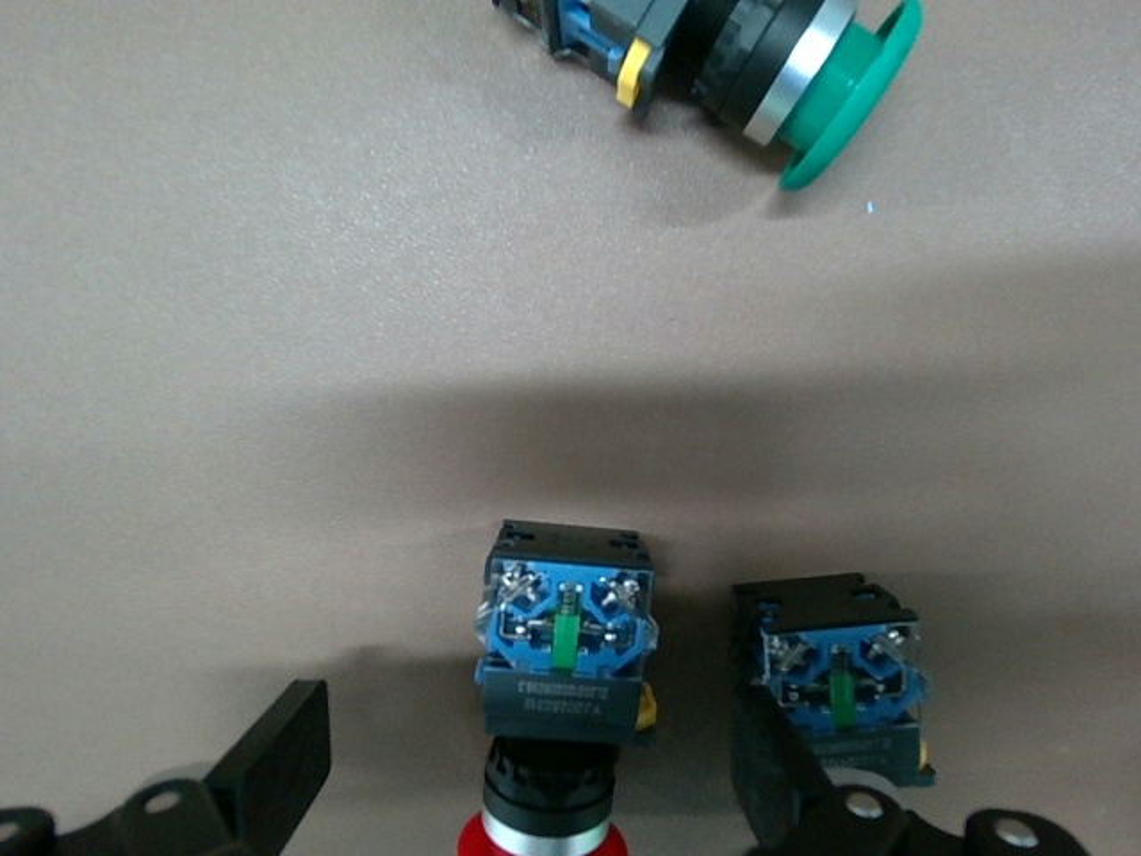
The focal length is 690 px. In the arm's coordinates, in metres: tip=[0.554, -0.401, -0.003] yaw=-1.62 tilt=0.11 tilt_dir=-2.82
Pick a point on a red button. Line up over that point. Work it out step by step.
Red button: at (560, 687)
Spot straight below the gripper: (532, 697)
Offset right in the picture ≈ 0.006 m
Offset up in the picture ≈ 0.014 m
Picture right, in the arm's axes = (cos(yaw), sin(yaw)) = (cos(-1.62), sin(-1.62)) = (-0.049, -0.999)
Picture up, in the arm's axes = (-sin(yaw), cos(yaw)) = (0.999, -0.049)
Move = offset right × picture right + offset up × picture up = 0.006 × (-0.049, -0.999) + 0.014 × (0.999, -0.049) = (0.014, -0.007) m
Target = tip + move = (0.554, -0.401) + (0.014, -0.007) = (0.568, -0.408) m
Distance to move = √(0.014² + (-0.007)²) = 0.016 m
Lined up before the move (within 0.02 m)? 0.016 < 0.02, so yes
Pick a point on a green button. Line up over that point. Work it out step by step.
Green button: at (749, 63)
Spot straight below the gripper: (532, 697)
Offset right in the picture ≈ 0.043 m
Offset up in the picture ≈ 0.133 m
Picture right, in the arm's axes = (cos(yaw), sin(yaw)) = (cos(-1.62), sin(-1.62)) = (-0.049, -0.999)
Picture up, in the arm's axes = (-sin(yaw), cos(yaw)) = (0.999, -0.049)
Move = offset right × picture right + offset up × picture up = 0.043 × (-0.049, -0.999) + 0.133 × (0.999, -0.049) = (0.131, -0.049) m
Target = tip + move = (0.554, -0.401) + (0.131, -0.049) = (0.685, -0.450) m
Distance to move = √(0.131² + (-0.049)²) = 0.140 m
Lined up before the move (within 0.02 m)? 0.140 ≥ 0.02, so no
